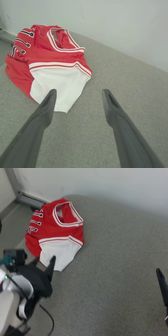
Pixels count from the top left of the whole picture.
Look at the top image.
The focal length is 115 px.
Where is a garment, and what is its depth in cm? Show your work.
Position in the image: (50, 58)
Opposite edges: (14, 42), (84, 85)
Size in pixels = sqrt((84 - 14)**2 + (85 - 42)**2) = 82 px
Physical size ~ 20.6 cm
Distance = focal length * physical size / size in pixels = 115 * 20.6 / 82 = 28.9 cm
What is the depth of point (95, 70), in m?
0.324
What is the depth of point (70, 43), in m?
0.347
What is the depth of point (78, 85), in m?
0.263
